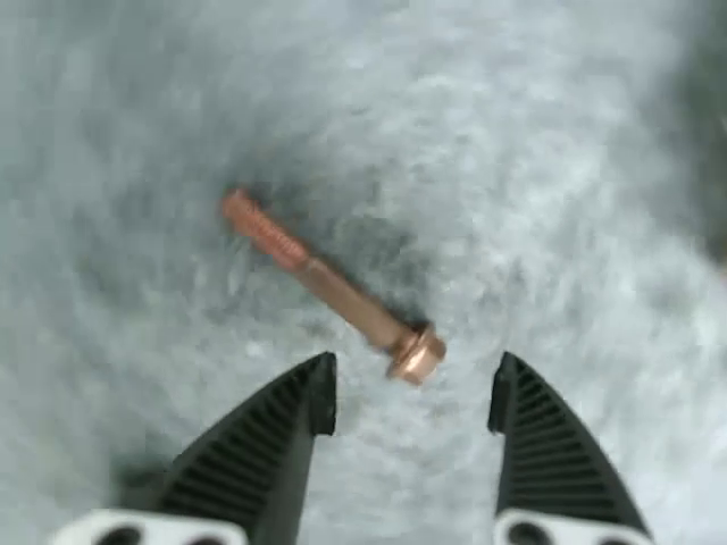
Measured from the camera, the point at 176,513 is 7.5 centimeters away.
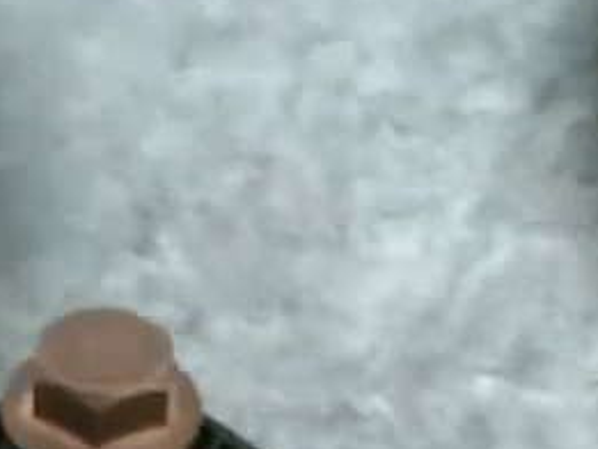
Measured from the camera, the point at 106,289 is 18.2 centimeters away.
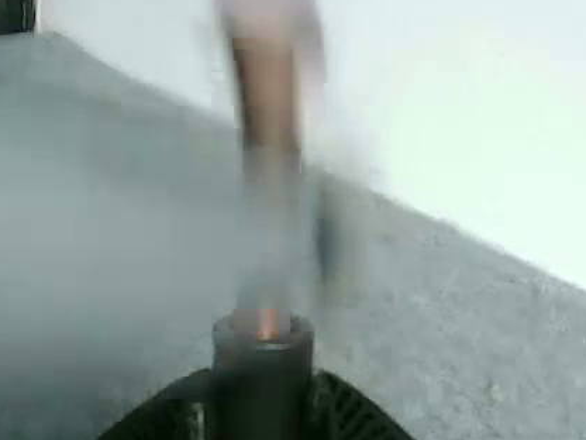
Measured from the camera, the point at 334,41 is 51.6 centimeters away.
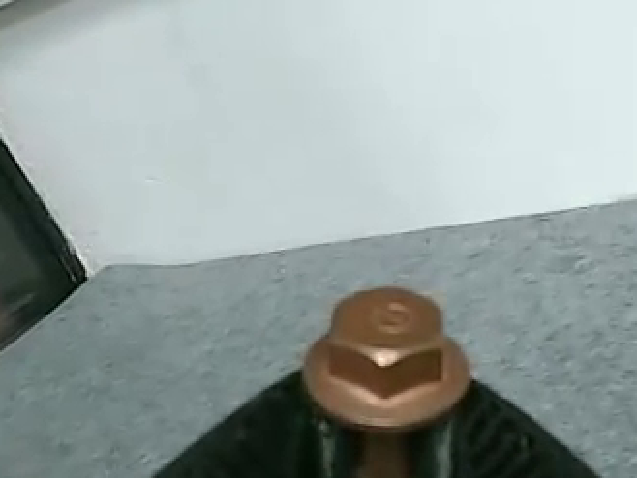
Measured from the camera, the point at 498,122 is 52.0 centimeters away.
